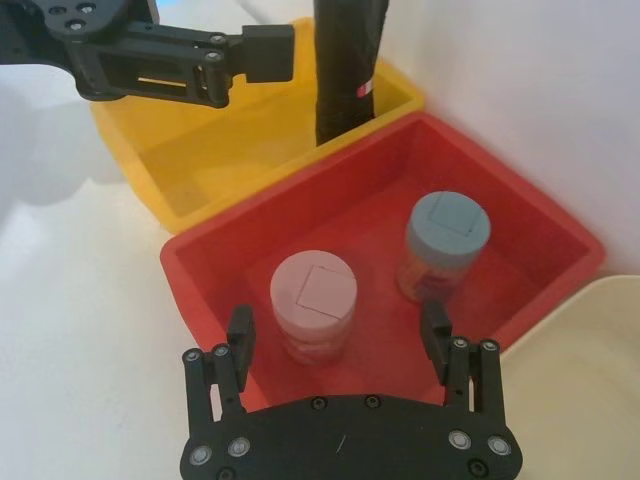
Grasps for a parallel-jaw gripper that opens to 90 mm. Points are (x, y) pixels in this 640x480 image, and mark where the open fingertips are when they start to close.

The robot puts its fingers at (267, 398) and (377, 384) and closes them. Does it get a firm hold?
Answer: No

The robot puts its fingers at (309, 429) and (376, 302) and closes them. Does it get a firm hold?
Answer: No

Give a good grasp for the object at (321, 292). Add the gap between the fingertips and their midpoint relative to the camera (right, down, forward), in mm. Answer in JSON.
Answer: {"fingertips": [[261, 317], [371, 300]], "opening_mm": 69, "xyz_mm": [-3, 43, 245]}

